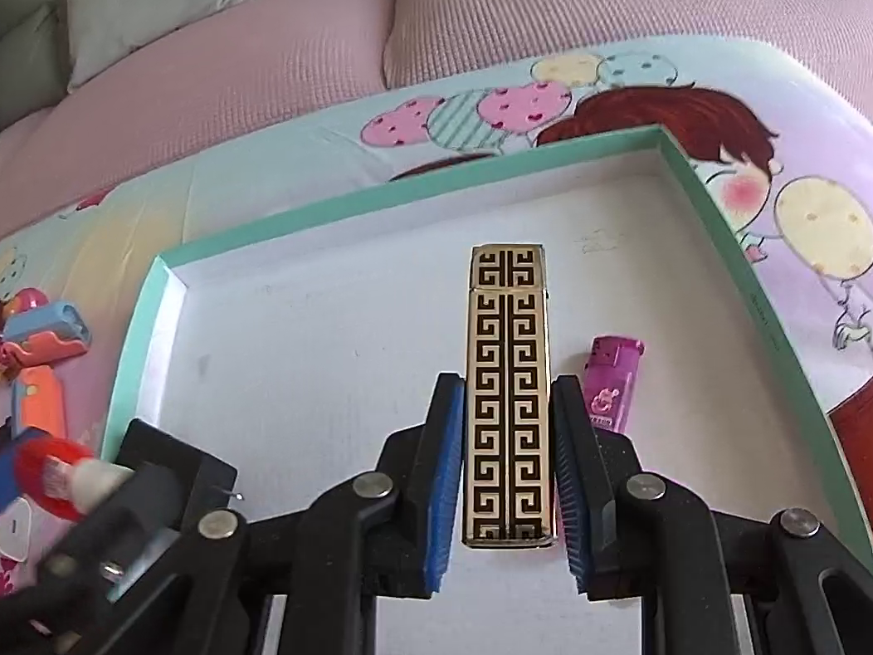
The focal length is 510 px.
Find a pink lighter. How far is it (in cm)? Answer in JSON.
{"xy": [614, 357], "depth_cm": 19.0}
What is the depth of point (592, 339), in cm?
20.9
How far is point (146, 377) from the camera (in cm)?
21.8
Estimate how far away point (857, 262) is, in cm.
20.2
